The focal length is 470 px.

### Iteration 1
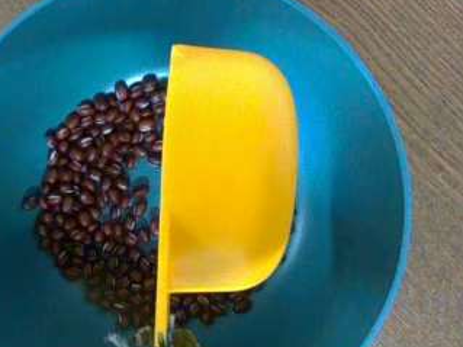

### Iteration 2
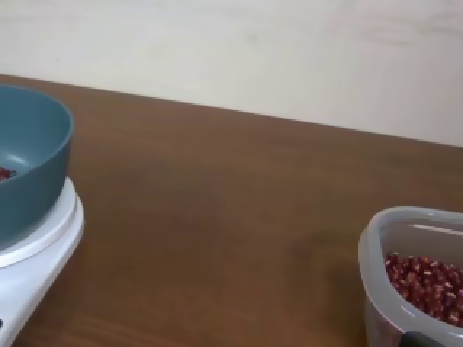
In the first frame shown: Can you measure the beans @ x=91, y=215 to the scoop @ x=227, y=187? 13.0 centimetres
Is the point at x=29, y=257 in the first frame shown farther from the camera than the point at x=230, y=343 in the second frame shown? No
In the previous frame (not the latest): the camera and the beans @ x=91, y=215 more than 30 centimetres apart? No
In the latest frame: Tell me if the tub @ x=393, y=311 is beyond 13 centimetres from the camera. Yes
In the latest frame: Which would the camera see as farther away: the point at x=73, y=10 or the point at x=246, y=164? The point at x=73, y=10
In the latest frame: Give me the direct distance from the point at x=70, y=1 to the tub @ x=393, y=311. 53.9 centimetres
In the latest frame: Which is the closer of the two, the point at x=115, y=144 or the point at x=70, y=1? The point at x=115, y=144
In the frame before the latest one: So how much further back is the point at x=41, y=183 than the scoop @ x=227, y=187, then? 10.5 centimetres
